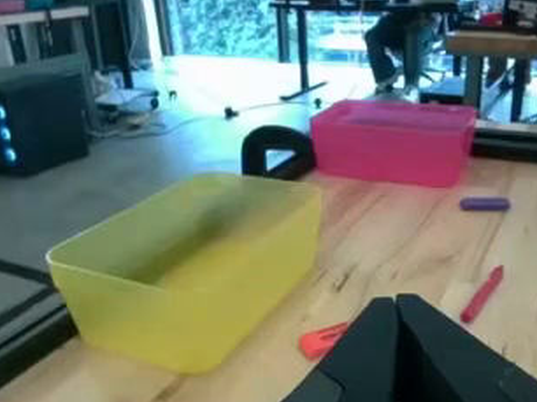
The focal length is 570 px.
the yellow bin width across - 19 cm
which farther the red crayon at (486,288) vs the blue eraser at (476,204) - The blue eraser
